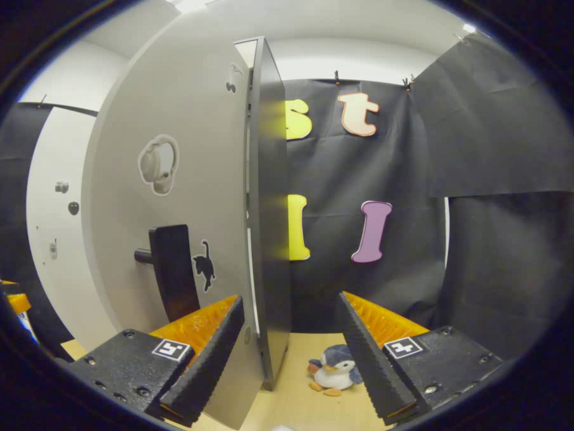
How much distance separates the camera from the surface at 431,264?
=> 704mm
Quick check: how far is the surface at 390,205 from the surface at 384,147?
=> 285mm
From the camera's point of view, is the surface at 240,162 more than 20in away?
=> no
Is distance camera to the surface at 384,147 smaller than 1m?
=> yes
